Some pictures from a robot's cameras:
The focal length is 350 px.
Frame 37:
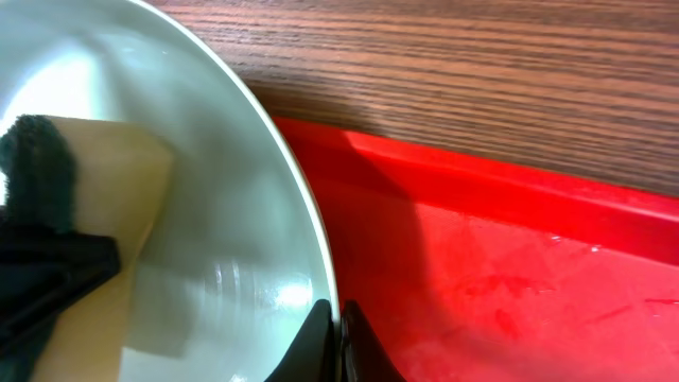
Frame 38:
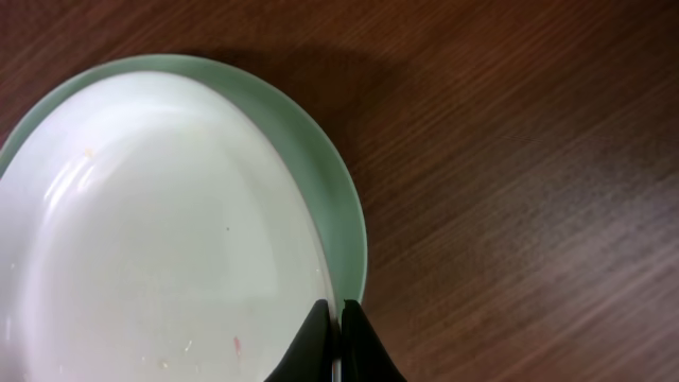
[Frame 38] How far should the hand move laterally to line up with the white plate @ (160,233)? left by 6.8 cm
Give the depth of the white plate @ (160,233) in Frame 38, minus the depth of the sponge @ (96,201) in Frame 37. 2.7 cm
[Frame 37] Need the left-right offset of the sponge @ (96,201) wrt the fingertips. left by 7.4 cm
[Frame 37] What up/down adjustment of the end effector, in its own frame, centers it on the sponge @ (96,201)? up by 2.4 cm
